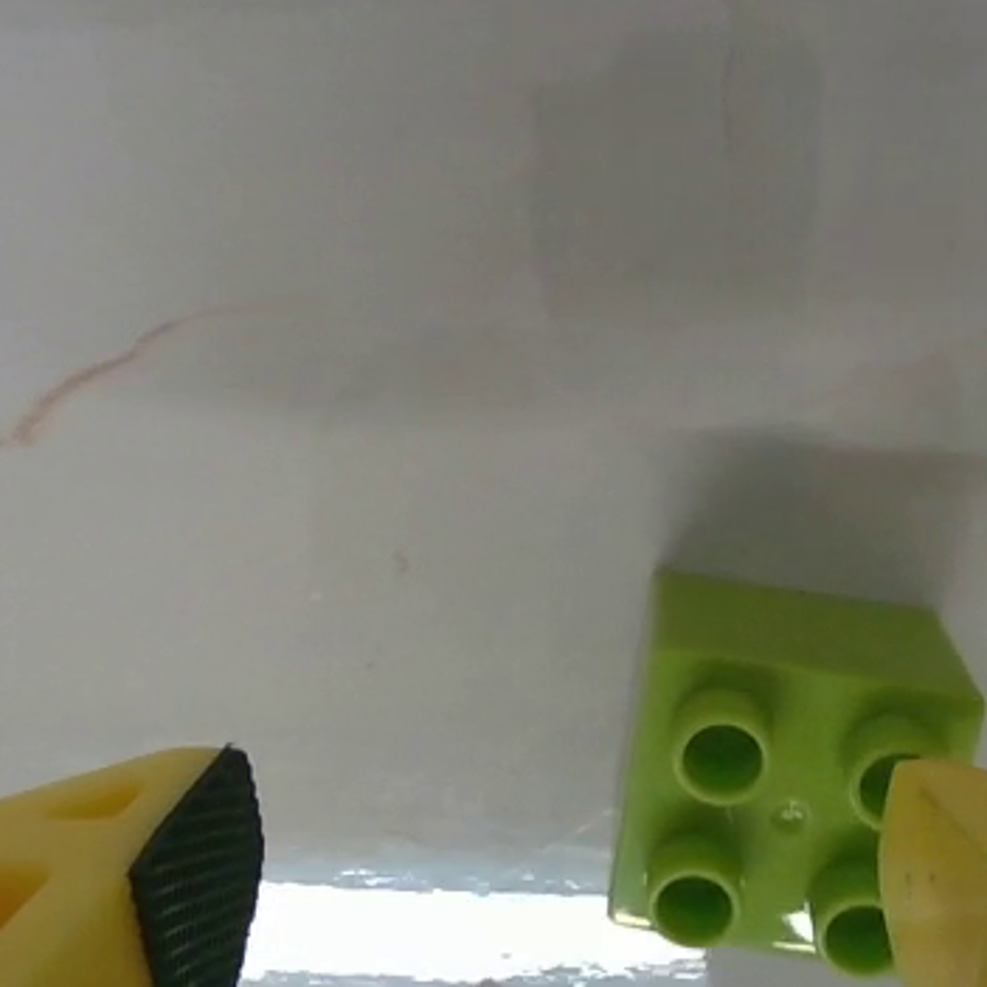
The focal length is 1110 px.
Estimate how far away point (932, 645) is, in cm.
11.3
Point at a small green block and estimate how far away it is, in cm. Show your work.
Position in the image: (785, 704)
Edges: (772, 949), (826, 596)
Size in the image = √((826 - 772)² + (949 - 596)²) = 357 px
True size ≈ 3.6 cm
Depth = focal length · true size / size in the image = 1110 · 3.6 / 357 = 11.2 cm
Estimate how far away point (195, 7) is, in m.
0.113
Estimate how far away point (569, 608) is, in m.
0.124
